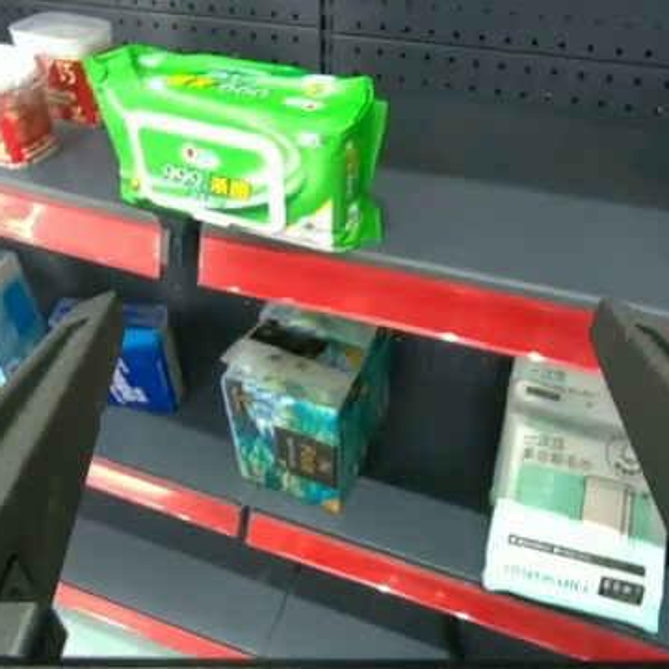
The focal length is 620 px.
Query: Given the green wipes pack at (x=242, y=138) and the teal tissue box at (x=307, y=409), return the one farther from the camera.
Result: teal tissue box
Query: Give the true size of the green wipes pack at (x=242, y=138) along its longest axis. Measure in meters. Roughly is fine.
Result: 0.19
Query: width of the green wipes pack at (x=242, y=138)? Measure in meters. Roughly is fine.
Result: 0.11
